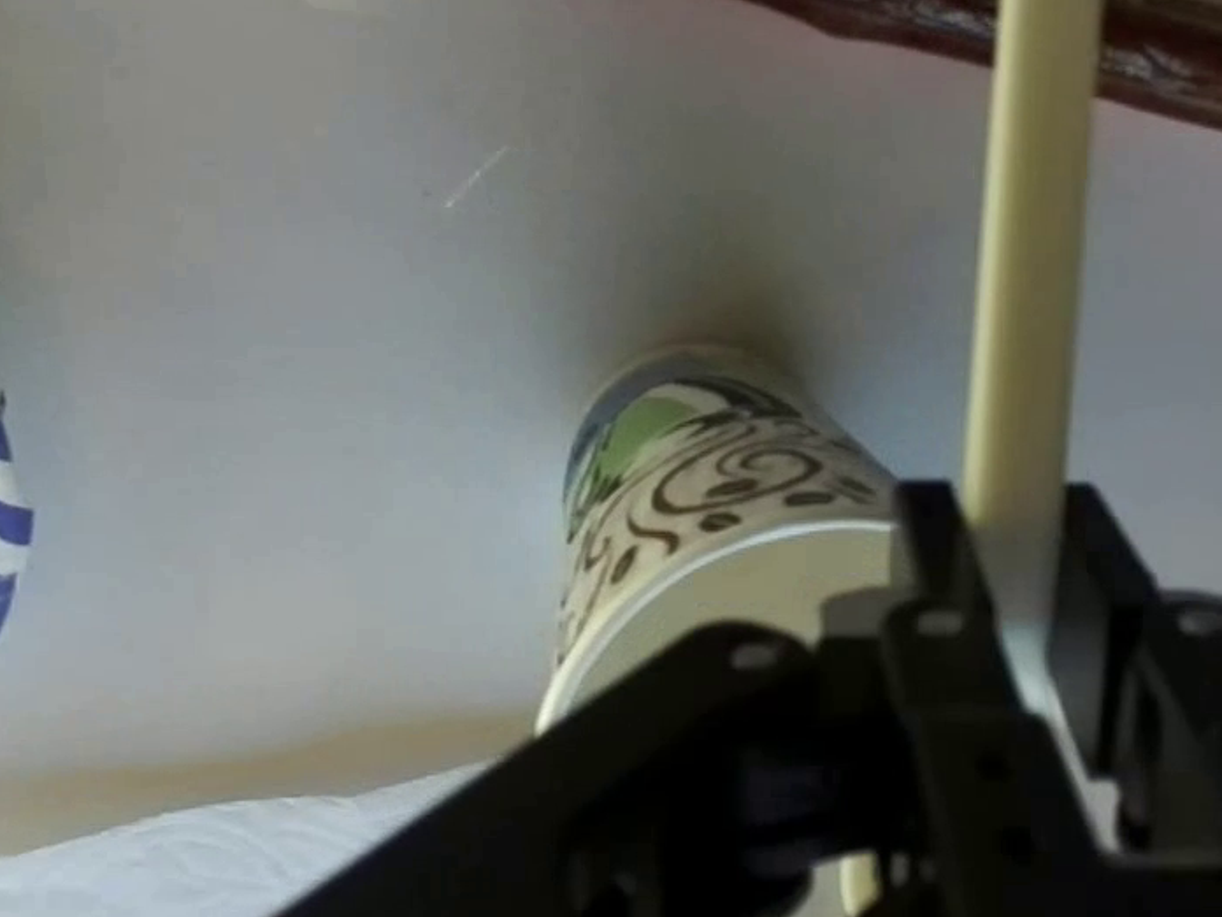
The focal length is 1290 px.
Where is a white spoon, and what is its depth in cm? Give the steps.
Location: (1038, 181)
Edge pixels: (974, 302), (1078, 309)
Apparent size = √((1078 - 974)² + (309 - 302)²) = 104 px
Physical size ≈ 1.2 cm
Distance = focal length × physical size / apparent size = 1290 × 1.2 / 104 = 14.9 cm
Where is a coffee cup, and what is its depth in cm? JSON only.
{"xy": [710, 490], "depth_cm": 20.2}
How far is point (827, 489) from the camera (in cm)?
19.8
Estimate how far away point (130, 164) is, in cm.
25.3
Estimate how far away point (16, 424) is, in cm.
26.8
